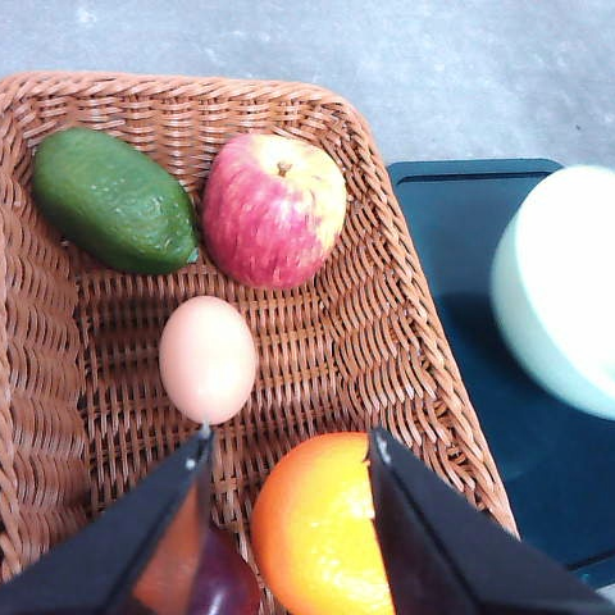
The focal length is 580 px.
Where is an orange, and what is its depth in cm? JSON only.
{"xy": [319, 557], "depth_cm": 21.3}
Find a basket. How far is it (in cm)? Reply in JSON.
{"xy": [73, 415], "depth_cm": 25.7}
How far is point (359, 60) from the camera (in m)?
0.44
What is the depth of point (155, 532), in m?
0.09
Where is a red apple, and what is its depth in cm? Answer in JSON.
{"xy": [273, 212], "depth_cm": 26.1}
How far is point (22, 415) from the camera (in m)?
0.22
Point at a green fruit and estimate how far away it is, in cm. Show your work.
Pixel: (105, 195)
Edges: (87, 249), (147, 157)
Apparent size = sqrt((147 - 87)^2 + (249 - 157)^2) = 110 px
True size: about 5.2 cm
Distance = focal length * true size / apparent size = 580 * 5.2 / 110 = 27.4 cm
